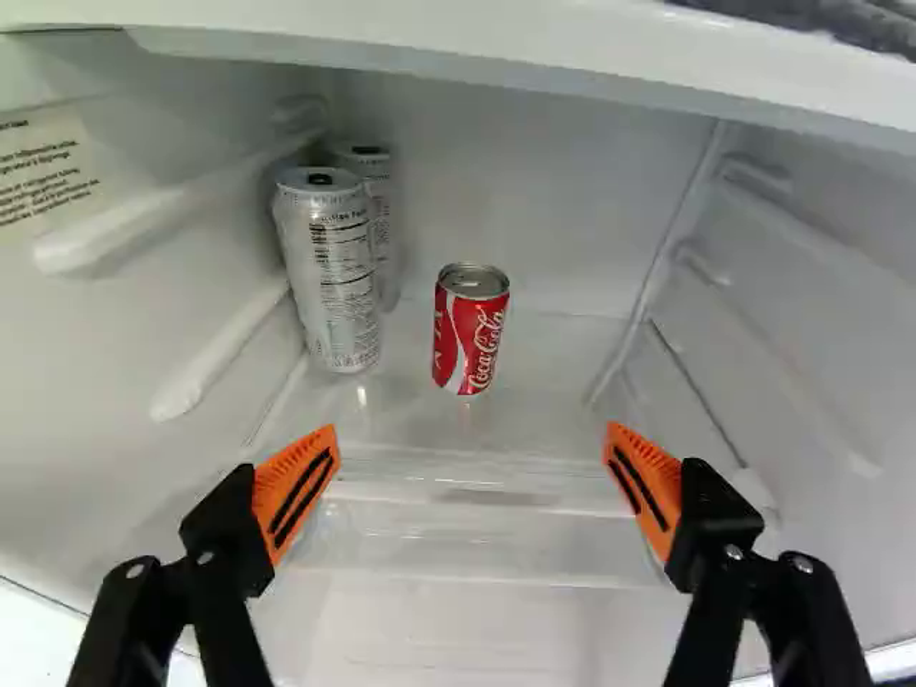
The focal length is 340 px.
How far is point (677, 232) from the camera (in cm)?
37.1
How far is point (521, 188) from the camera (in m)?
0.352
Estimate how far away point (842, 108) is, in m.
0.095
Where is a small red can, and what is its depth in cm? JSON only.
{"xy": [471, 329], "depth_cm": 25.5}
